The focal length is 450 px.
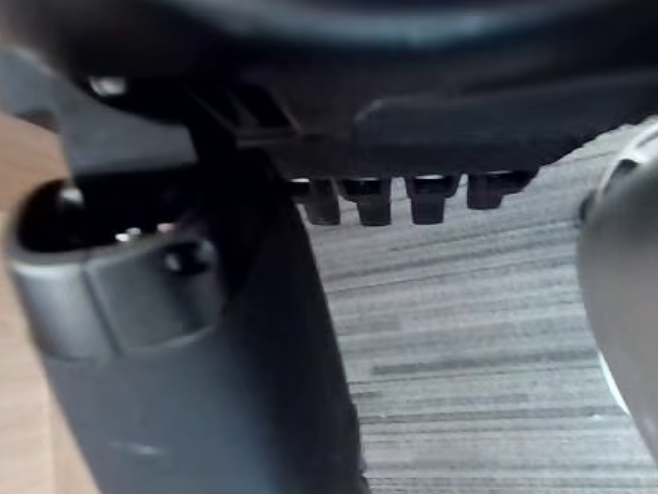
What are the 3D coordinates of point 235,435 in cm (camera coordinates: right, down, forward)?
(-1.2, 2.5, 5.8)

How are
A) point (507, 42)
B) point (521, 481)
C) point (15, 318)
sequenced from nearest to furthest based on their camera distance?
point (507, 42) → point (521, 481) → point (15, 318)

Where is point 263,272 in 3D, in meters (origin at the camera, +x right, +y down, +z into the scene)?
(-0.008, 0.003, 0.060)

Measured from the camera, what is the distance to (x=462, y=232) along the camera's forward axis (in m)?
0.592

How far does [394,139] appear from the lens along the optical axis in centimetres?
6.3

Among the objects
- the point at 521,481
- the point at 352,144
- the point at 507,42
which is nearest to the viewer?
the point at 507,42

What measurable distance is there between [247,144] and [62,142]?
0.069ft

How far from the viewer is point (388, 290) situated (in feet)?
2.060

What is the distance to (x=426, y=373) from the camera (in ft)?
1.941

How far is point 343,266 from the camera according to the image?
66.1 centimetres

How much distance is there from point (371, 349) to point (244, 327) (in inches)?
23.34

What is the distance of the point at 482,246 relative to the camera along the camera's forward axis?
57.8 cm

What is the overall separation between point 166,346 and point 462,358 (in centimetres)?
57.2

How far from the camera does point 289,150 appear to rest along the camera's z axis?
0.068 m

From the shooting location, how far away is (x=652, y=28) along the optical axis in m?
0.043

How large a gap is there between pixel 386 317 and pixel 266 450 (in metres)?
0.576

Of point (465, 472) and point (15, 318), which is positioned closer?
point (465, 472)

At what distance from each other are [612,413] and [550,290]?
0.163 metres

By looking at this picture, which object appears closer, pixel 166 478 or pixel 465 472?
pixel 166 478

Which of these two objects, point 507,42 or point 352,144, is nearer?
point 507,42

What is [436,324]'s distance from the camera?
592 millimetres

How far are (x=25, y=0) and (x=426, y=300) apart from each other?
0.588m

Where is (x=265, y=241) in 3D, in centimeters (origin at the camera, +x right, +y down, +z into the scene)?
(-0.8, -0.1, 6.2)
